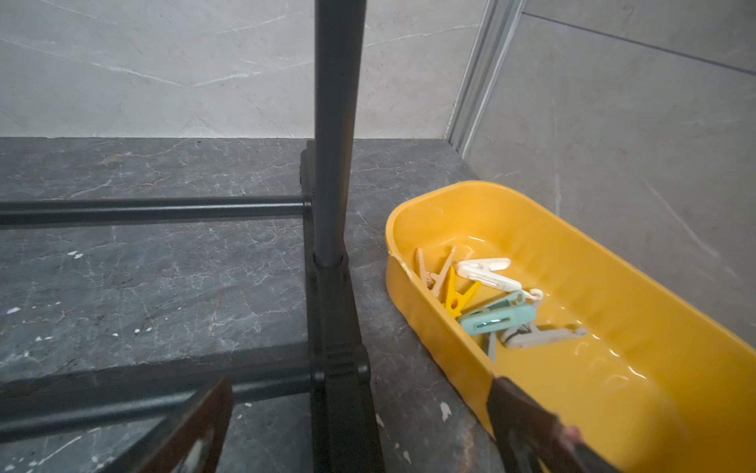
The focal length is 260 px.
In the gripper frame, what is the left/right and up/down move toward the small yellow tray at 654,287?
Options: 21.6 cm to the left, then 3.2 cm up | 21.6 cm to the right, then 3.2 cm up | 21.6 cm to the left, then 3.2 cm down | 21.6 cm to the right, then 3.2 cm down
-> 21.6 cm to the right, then 3.2 cm down
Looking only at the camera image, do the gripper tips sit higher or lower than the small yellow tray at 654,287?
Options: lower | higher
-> lower
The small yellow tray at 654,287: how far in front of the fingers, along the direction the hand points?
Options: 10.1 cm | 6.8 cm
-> 10.1 cm
